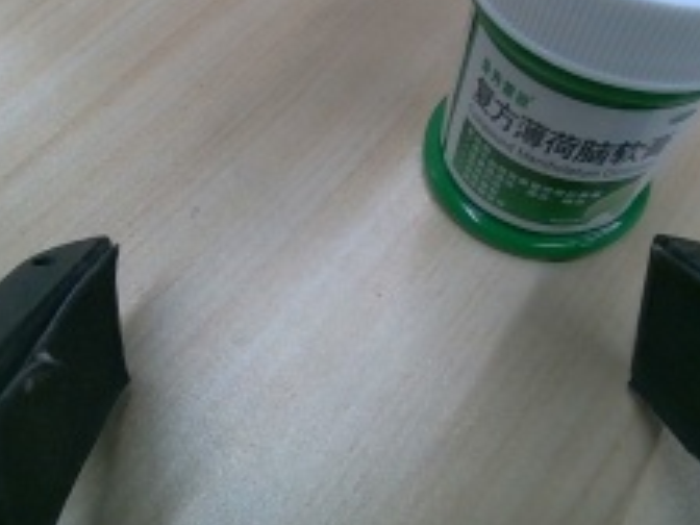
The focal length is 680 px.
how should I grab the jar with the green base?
Center the jaws around its body and squeeze gently so the plastic doesn't deform.

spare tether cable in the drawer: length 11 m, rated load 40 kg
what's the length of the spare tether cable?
The spare tether cable is 11 m long.

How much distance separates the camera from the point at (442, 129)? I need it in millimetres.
114 millimetres

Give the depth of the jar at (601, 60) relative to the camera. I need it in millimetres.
73 millimetres

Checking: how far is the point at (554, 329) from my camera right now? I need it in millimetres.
106 millimetres

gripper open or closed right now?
The gripper is open, with a wide gap between its jaws.

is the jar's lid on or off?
lid is on

